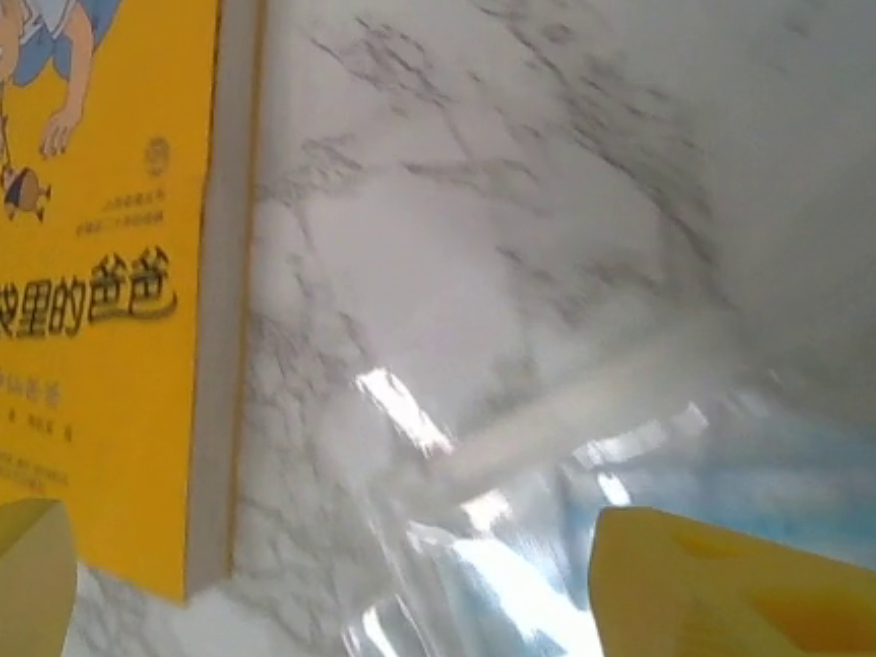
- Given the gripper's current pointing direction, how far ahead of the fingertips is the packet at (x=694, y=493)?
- Still 3.7cm.
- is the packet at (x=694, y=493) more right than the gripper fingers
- Yes
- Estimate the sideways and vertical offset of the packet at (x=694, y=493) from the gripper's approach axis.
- Shift 6.3cm right and 2.9cm down.
